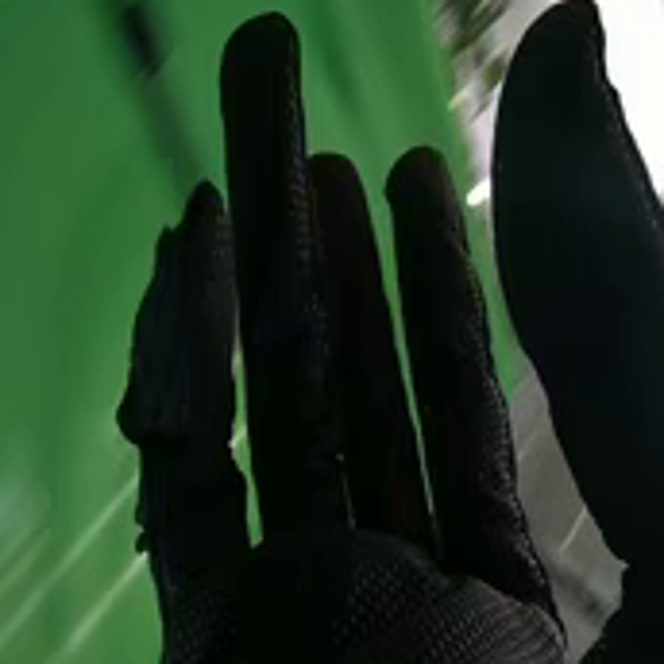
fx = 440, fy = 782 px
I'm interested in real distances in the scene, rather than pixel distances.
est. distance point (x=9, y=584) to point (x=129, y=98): 71.7 cm.
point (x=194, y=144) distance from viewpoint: 117.7 cm.
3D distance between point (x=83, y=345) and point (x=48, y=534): 27.0 cm.
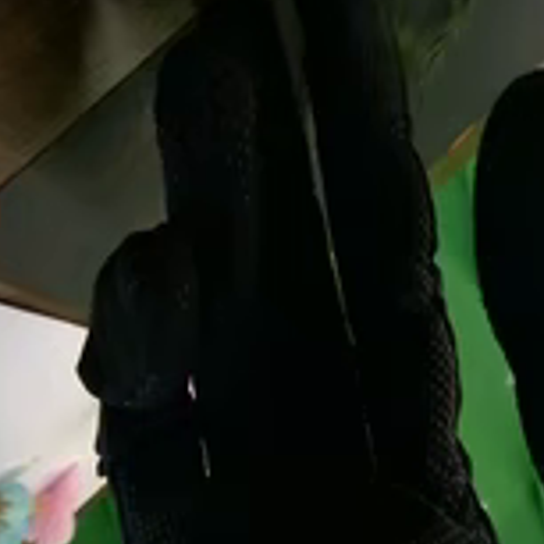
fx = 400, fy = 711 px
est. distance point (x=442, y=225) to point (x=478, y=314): 21.2 cm.
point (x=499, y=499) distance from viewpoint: 125.5 cm.
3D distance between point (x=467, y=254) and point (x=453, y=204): 11.1 cm.
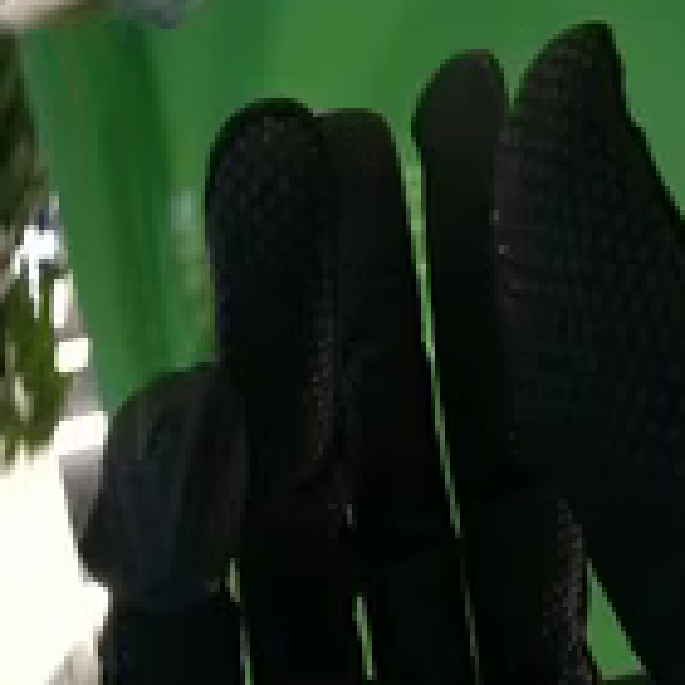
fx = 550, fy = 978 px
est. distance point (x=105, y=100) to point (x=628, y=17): 116.3 cm.
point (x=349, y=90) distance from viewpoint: 124.1 cm.
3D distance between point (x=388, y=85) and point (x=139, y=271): 64.0 cm.
